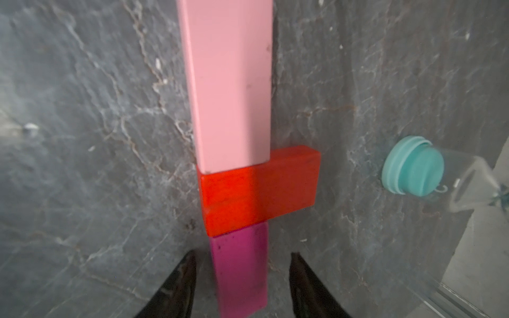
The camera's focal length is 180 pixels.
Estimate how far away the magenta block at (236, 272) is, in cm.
9.7
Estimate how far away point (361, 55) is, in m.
0.098
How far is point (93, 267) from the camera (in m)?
0.077
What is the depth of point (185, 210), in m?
0.085
